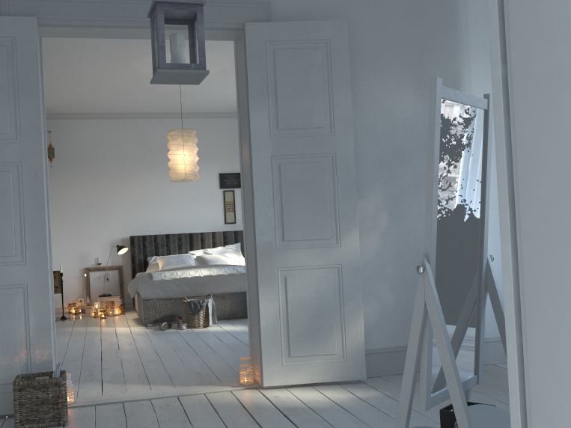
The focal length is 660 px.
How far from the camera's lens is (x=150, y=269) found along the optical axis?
8.98m

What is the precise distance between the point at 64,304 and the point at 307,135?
20.3ft

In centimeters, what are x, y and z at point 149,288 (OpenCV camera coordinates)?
(-154, 84, 743)

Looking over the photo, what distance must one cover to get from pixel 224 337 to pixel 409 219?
262 centimetres

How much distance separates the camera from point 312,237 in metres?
4.26

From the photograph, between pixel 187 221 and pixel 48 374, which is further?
pixel 187 221

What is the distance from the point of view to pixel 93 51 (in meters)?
6.32

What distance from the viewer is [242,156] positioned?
456cm

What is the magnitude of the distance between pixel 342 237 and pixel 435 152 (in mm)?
2053

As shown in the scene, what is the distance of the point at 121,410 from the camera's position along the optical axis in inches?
151

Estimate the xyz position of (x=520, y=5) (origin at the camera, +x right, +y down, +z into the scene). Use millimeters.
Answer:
(543, -482, 1569)

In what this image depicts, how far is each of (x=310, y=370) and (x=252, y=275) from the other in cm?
72

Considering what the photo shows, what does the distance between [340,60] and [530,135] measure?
2.89 m

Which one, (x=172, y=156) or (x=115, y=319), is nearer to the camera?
(x=172, y=156)

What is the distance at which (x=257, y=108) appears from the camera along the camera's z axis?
4249mm

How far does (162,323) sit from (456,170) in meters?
5.80

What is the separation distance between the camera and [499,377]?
4.27 metres

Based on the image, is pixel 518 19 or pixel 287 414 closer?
pixel 518 19

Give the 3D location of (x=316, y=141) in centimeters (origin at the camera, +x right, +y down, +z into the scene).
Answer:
(20, -46, 429)

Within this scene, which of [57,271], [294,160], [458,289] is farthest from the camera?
[57,271]

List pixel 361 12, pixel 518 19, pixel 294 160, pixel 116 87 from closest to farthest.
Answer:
pixel 518 19, pixel 294 160, pixel 361 12, pixel 116 87

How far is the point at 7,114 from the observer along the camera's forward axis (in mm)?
3832

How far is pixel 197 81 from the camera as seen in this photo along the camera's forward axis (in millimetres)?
3047
